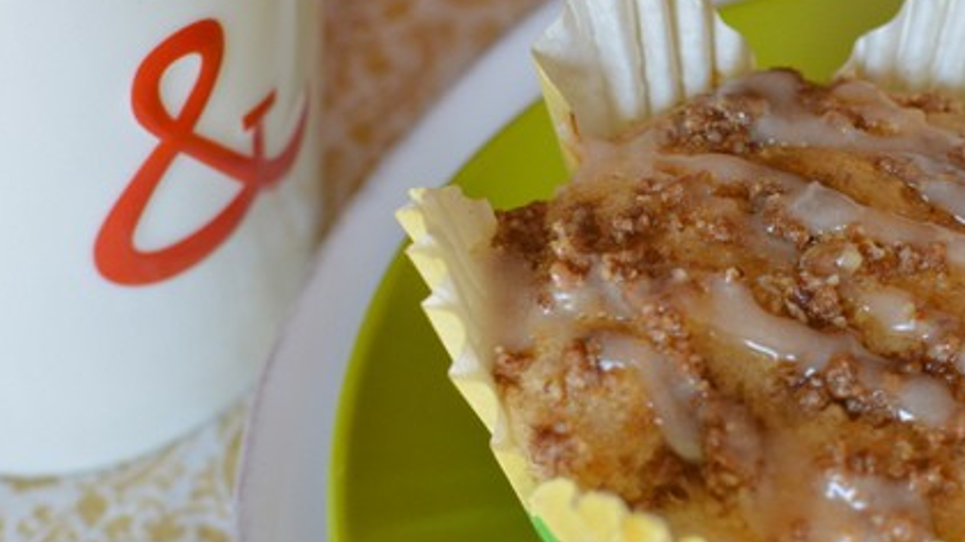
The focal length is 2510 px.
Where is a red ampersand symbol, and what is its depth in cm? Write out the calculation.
Position in the image: (194, 148)
Edges: (145, 283), (224, 31)
Apparent span = sqrt((224 - 145)^2 + (283 - 31)^2) = 264 px
Actual span ≈ 3.2 cm
Depth = focal length * actual span / apparent span = 2510 * 3.2 / 264 = 30.4 cm
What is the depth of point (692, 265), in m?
0.300
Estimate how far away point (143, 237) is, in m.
0.312
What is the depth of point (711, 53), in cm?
33.3
